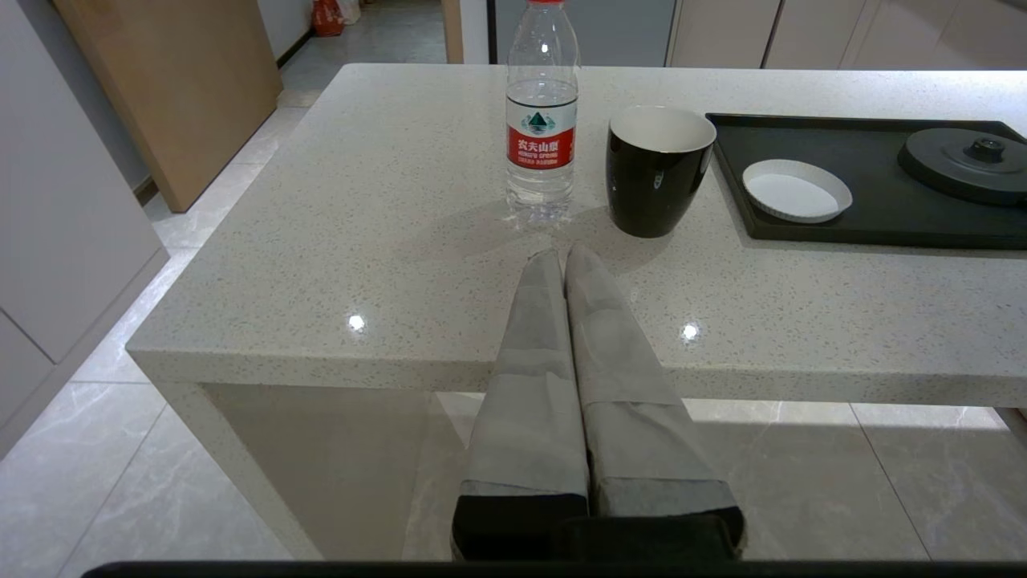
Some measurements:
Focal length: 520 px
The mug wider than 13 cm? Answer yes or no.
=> No.
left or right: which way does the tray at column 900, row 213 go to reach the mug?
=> Left.
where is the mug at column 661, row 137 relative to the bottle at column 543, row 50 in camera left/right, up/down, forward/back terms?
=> Right by 11.4 cm, down by 4.4 cm, forward by 7.8 cm.
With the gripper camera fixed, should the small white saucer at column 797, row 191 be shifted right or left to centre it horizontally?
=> Left.
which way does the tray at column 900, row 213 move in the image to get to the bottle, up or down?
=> Up.
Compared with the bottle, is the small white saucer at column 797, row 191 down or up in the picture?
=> Down.
